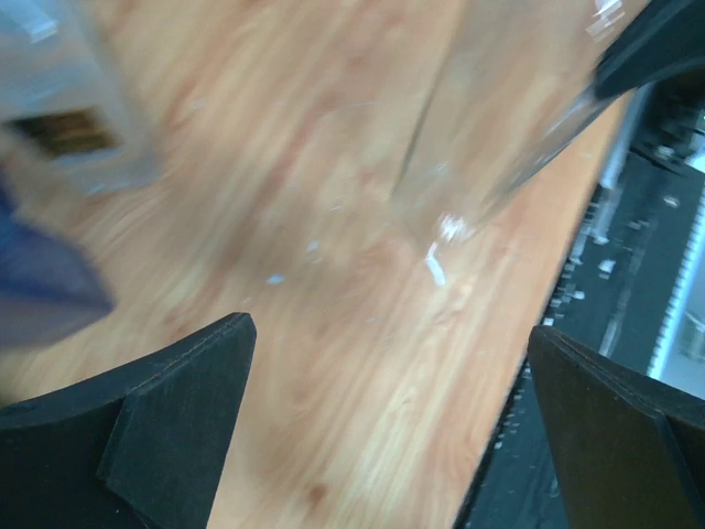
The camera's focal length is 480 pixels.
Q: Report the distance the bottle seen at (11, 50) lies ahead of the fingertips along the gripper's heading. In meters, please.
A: Along the gripper's pointing direction, the bottle seen at (11, 50) lies ahead of the fingertips by 0.112 meters.
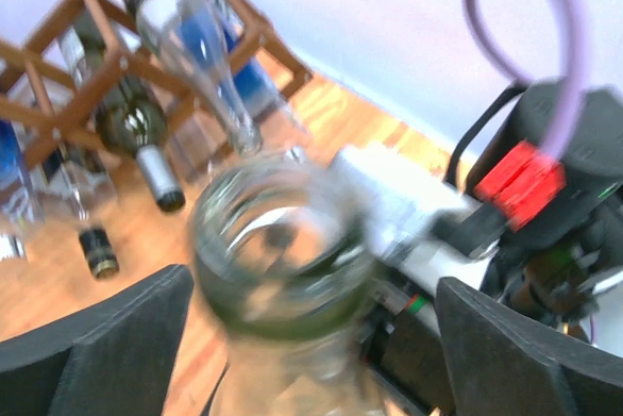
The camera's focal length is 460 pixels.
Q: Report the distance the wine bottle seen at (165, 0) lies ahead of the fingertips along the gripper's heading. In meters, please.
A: Along the gripper's pointing direction, the wine bottle seen at (165, 0) lies ahead of the fingertips by 0.392 meters.
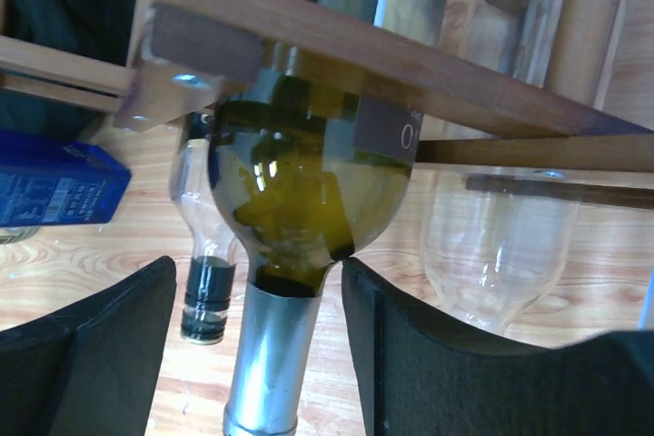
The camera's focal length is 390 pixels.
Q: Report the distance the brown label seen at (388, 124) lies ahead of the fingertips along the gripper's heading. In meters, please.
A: Along the gripper's pointing direction, the brown label seen at (388, 124) lies ahead of the fingertips by 0.014 meters.
